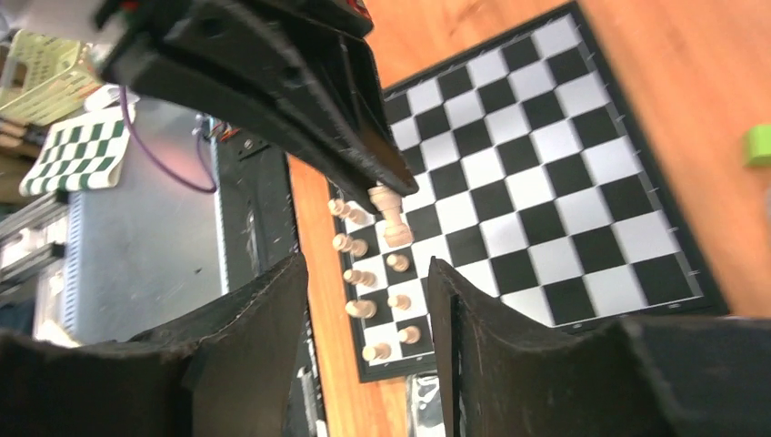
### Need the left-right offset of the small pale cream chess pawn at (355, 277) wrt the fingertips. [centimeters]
left: 2.2 cm

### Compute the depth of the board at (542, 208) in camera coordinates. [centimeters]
around 35.7 cm

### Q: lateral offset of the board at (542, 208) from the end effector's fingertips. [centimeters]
right: 15.2 cm

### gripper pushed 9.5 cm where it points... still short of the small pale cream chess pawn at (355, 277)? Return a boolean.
true

